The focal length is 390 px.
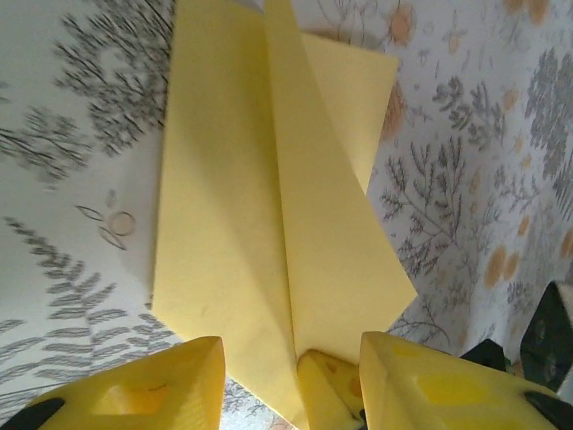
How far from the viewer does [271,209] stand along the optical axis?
0.496 feet

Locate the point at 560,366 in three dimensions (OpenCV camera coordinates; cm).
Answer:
(9.5, 5.2, 13.4)

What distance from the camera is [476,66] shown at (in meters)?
0.226

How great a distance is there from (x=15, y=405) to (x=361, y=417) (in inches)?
4.59

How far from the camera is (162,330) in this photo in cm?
13.4

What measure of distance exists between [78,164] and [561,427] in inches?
4.53

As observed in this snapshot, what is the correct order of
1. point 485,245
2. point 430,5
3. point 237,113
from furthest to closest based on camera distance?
point 485,245, point 430,5, point 237,113

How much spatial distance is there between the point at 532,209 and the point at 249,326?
1.041ft

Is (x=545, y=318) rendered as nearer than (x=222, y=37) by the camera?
No

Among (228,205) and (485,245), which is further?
(485,245)

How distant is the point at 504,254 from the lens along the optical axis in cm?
34.0

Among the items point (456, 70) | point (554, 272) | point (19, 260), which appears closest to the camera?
point (19, 260)

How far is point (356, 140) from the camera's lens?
0.563 feet

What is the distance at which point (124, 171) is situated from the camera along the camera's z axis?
0.368ft

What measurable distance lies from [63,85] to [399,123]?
147 millimetres

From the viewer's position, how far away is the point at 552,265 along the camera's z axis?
459 millimetres

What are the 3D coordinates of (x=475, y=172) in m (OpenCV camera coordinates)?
(0.127, -0.029, 0.261)

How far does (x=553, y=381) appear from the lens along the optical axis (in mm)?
137

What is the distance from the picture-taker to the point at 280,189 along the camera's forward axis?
15.1 cm

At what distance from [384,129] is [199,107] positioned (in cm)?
9.7

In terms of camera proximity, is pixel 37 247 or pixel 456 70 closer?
pixel 37 247

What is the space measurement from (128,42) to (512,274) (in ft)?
1.261

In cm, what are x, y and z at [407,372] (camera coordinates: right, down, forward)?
(2.2, 2.9, 7.1)
